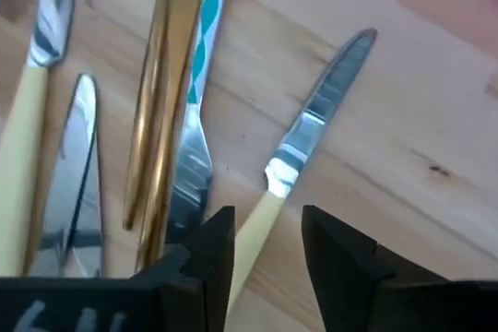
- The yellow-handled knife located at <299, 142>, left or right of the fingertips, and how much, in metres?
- 0.020 m to the right
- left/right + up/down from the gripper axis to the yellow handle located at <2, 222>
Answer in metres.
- 0.128 m to the left, then 0.021 m down
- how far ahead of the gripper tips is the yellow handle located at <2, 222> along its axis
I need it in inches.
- 1.2 in
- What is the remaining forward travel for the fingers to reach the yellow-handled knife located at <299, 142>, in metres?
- 0.054 m
